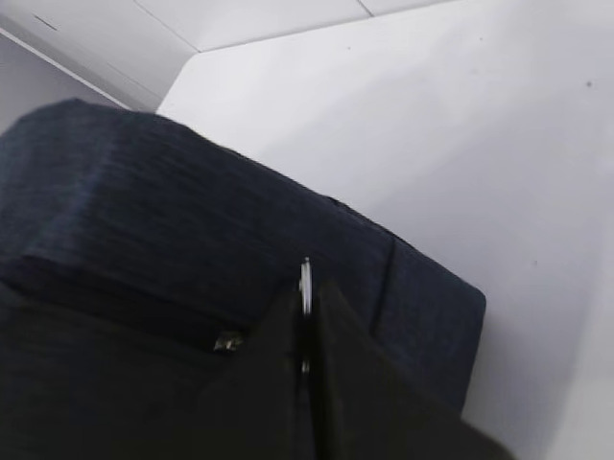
The distance between the lens and the spot at pixel (450, 138) is 296 mm.
As for the spot at pixel (266, 86) and the spot at pixel (389, 212), the farther away is the spot at pixel (266, 86).
In this image, the depth of the spot at pixel (383, 358) is roughly 83 mm.
Comparing the spot at pixel (597, 57) with the spot at pixel (393, 133), the object at greater depth is the spot at pixel (393, 133).
The estimated depth of the spot at pixel (32, 71) from the camera is 1136 mm.
Going straight from the spot at pixel (393, 133) to the spot at pixel (383, 358) covers 271 mm.
